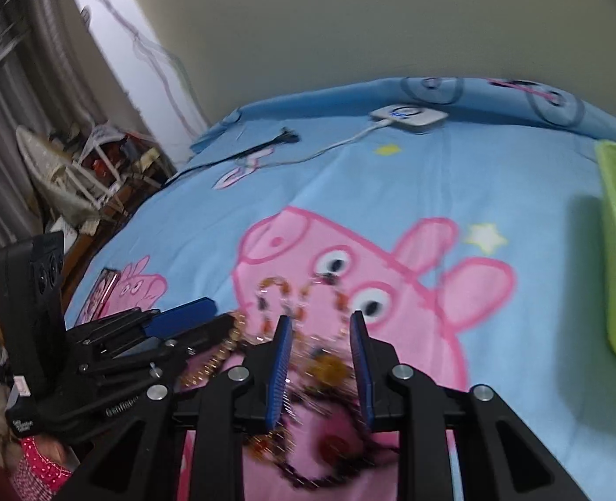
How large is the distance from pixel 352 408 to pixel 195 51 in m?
0.702

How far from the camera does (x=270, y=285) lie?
19.9 cm

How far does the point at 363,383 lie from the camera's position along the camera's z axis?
7.8 centimetres

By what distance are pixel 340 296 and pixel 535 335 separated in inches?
4.81

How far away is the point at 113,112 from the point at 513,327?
3.416 feet

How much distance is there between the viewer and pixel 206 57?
0.459m

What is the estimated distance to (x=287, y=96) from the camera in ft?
1.417

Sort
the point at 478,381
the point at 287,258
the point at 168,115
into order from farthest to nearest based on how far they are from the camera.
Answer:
the point at 168,115, the point at 287,258, the point at 478,381

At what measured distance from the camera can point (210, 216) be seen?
31.1 cm

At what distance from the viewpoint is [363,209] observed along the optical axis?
216 millimetres

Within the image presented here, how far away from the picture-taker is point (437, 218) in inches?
7.00

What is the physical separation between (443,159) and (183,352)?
259 mm

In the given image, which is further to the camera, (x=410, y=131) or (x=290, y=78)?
(x=290, y=78)

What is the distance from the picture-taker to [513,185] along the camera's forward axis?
167 mm

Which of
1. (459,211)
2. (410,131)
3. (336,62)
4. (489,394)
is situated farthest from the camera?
(336,62)

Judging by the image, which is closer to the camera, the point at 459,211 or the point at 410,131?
the point at 459,211

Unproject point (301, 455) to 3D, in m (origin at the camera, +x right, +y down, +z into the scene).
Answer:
(-0.005, 0.105, 0.109)

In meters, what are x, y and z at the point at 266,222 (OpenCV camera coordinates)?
(-0.040, -0.027, 0.254)

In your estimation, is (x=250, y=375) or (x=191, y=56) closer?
(x=250, y=375)

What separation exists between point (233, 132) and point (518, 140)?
51.1cm

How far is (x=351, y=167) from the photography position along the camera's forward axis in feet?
0.866

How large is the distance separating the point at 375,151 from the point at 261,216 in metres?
0.139

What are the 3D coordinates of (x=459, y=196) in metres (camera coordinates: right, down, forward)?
(0.117, -0.043, 0.183)
